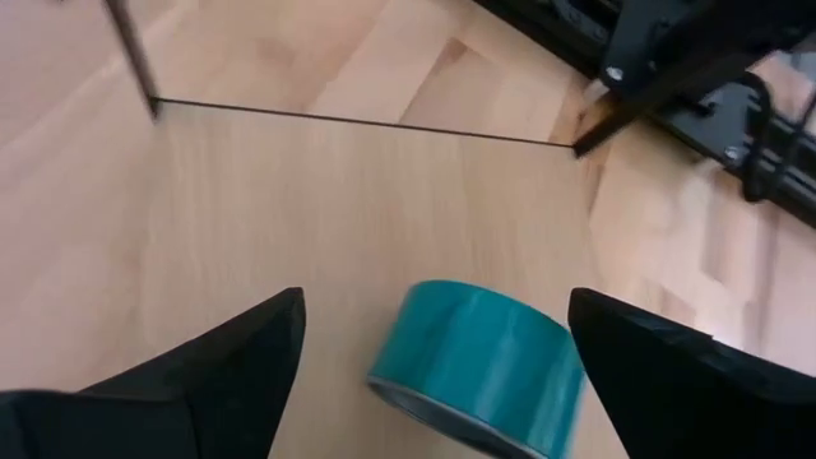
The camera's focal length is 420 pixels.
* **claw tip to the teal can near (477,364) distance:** 1.9 cm
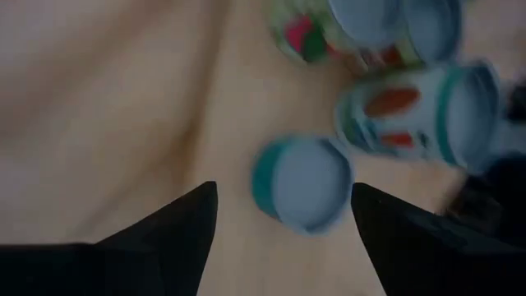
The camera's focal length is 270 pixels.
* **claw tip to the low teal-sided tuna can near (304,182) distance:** 7.6 cm
